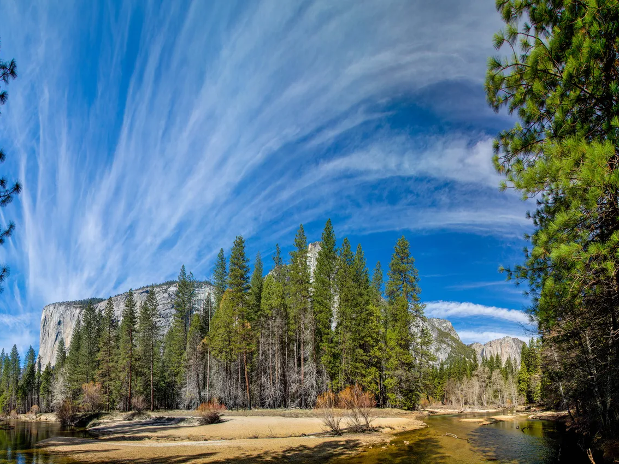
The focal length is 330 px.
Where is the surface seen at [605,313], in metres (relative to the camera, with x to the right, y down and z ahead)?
(7.08, 1.97, 8.20)

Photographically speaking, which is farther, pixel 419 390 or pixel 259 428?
pixel 419 390

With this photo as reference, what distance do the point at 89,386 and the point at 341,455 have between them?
41.1 m

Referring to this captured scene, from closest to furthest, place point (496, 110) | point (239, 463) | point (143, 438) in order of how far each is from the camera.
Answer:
1. point (496, 110)
2. point (239, 463)
3. point (143, 438)

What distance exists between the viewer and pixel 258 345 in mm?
37650

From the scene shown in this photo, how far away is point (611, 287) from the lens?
7.35 m

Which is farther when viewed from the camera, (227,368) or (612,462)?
(227,368)

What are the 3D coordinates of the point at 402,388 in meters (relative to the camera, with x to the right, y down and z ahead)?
(8.89, 15.07, 32.15)

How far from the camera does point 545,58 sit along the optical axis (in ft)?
23.4

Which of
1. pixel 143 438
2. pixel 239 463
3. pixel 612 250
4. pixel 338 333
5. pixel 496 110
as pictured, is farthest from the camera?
pixel 338 333

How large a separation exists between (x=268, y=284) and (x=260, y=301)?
2.25m

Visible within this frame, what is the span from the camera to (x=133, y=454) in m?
12.9

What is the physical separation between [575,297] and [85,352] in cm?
6055

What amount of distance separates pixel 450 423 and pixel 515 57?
28001mm

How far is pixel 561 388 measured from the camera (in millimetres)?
14980

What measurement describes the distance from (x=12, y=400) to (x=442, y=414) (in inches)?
3561

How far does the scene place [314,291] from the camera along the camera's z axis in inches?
1386

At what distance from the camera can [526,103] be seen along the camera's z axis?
7.23m

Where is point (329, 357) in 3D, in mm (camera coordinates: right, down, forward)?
(1838, 12144, 32248)

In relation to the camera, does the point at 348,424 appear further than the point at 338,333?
No

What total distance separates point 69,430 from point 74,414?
5307mm

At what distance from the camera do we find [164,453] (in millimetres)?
12828

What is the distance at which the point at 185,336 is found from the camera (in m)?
45.5
